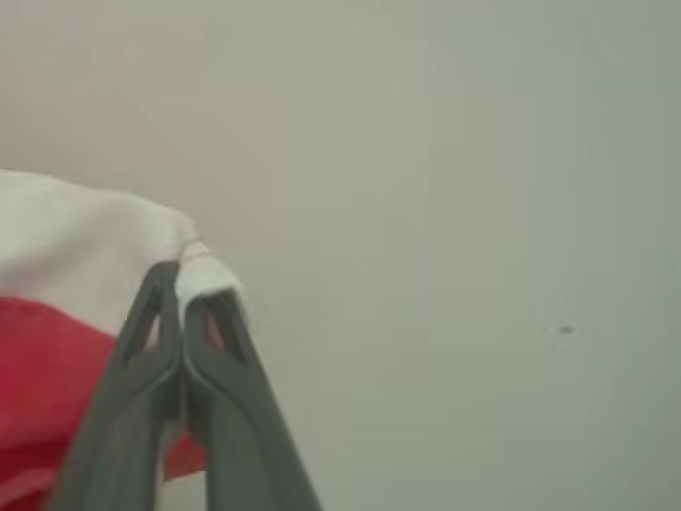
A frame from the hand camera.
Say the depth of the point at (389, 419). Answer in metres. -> 0.399m.
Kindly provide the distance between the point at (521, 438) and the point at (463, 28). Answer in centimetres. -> 26.5cm.
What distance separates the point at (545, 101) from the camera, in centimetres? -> 36.8cm.
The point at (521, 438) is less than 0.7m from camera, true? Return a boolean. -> True
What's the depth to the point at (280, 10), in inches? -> 12.8in.
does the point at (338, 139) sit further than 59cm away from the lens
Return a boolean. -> False
